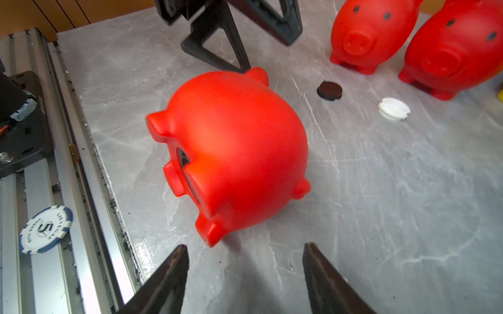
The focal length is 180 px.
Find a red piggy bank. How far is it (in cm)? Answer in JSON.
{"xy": [231, 131], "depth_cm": 9.0}
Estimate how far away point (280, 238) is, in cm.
15.5
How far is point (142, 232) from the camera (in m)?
0.16
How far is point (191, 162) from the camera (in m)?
0.09
